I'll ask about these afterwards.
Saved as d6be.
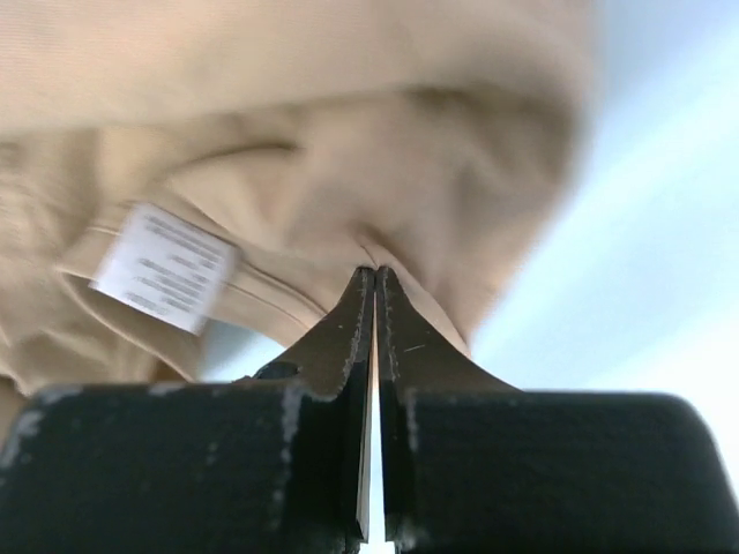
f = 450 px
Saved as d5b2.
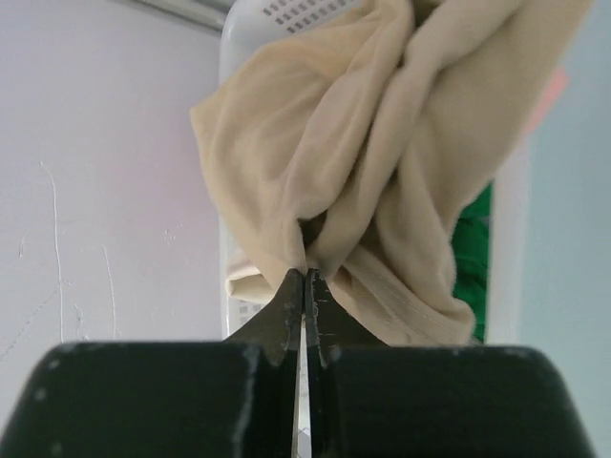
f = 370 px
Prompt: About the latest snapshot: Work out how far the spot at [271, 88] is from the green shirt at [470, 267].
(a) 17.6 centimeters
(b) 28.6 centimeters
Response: (a) 17.6 centimeters

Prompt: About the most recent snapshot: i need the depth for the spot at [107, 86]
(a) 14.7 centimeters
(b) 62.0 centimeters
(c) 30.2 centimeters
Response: (c) 30.2 centimeters

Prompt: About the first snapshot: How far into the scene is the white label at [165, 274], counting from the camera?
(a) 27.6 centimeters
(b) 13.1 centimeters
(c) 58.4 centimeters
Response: (b) 13.1 centimeters

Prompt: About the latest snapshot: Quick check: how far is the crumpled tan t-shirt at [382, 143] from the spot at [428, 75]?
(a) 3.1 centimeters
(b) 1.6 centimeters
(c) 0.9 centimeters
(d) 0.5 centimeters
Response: (a) 3.1 centimeters

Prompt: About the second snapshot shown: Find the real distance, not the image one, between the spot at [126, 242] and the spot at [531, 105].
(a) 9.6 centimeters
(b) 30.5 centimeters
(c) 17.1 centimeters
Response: (b) 30.5 centimeters

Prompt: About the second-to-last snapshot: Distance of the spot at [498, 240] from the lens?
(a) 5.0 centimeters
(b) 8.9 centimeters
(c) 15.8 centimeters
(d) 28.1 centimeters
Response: (c) 15.8 centimeters

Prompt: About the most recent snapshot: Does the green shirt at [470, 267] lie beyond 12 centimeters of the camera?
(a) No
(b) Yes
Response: (b) Yes

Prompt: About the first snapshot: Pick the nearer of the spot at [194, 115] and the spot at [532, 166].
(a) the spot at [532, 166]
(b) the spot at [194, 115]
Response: (b) the spot at [194, 115]

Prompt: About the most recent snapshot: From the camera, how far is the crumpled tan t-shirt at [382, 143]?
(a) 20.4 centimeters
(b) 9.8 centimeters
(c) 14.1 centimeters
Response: (c) 14.1 centimeters

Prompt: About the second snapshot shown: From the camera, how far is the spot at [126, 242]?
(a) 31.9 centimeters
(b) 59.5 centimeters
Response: (a) 31.9 centimeters

